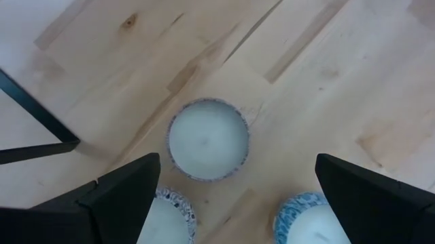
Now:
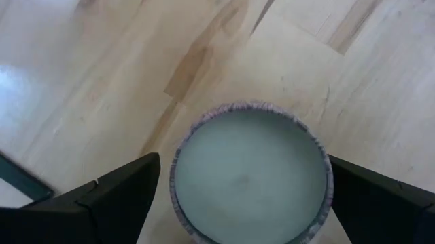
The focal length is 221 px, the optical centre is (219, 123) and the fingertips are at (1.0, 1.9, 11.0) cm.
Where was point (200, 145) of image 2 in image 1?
[185, 118]
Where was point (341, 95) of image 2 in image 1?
[268, 106]
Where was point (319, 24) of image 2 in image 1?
[261, 65]
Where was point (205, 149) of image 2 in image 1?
[188, 120]
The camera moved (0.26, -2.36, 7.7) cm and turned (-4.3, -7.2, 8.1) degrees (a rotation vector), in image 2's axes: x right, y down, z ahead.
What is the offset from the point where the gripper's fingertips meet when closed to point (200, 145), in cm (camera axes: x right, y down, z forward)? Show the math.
Same point in image 1: (185, 118)
Lens distortion: small
With the camera's turn undone = (185, 118) rotated by (4.3, 7.2, -8.1) degrees = (211, 104)
Disparity in y = 104 - 145 = -41 px
Pixels from centre = 104 - 123 = -19 px
Depth = (focal length · move down - pixels from centre · move ahead) / disparity = (221 · (-2.36) - (-19) · 7.7) / (-41) = (-521.56 - (-146.3)) / (-41) = -375.26 / (-41) = 9.2 cm
Right of the camera = (x - centre x) · depth / focal length = (200 - 219) · 9.2 / 221 = -0.8 cm
Down from the camera = (y - centre y) · depth / focal length = (145 - 123) · 9.2 / 221 = 0.9 cm
Offset = (right, down, depth) - fingertips = (-0.8, 0.9, 9.2) - (1.0, 1.9, 11.0) = (-1.8, -1.0, -1.8) cm
Between the fingers? maybe
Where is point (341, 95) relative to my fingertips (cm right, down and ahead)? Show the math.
Same point in image 1: (268, 106)
Lens distortion: small
With the camera's turn undone = (268, 106) rotated by (4.3, 7.2, -8.1) degrees = (294, 79)
Disparity in x = 294 - 341 = -47 px
Pixels from centre = 294 - 219 = 75 px
Depth = (focal length · move right - pixels from centre · move ahead) / disparity = (221 · 0.26 - 75 · 7.7) / (-47) = (57.46 - 577.5) / (-47) = -520.04 / (-47) = 11.1 cm
Right of the camera = (x - centre x) · depth / focal length = (341 - 219) · 11.1 / 221 = 6.1 cm
Down from the camera = (y - centre y) · depth / focal length = (95 - 123) · 11.1 / 221 = -1.4 cm
Offset = (right, down, depth) - fingertips = (6.1, -1.4, 11.1) - (1.0, 1.9, 11.0) = (5.1, -3.3, 0.1) cm
Between the fingers? no
